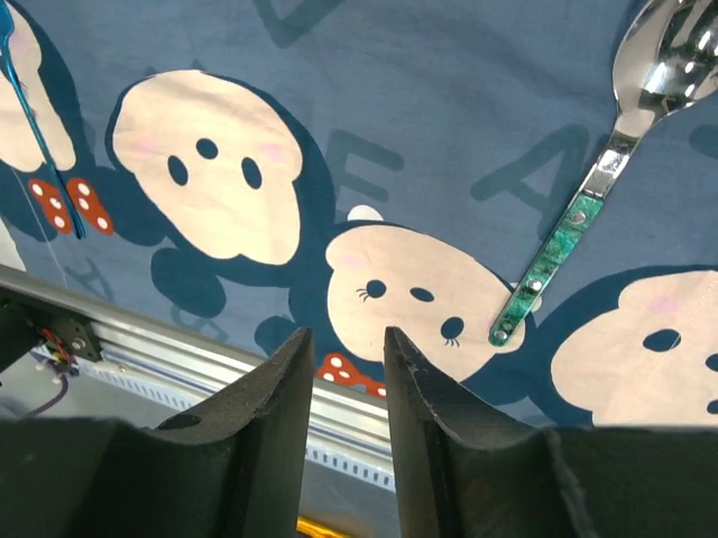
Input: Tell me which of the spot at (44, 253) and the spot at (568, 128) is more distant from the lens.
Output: The spot at (44, 253).
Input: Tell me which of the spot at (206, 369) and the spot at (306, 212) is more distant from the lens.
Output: The spot at (206, 369).
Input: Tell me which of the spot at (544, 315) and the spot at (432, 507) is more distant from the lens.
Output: The spot at (544, 315).
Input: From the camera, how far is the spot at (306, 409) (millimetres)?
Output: ~125 millimeters.
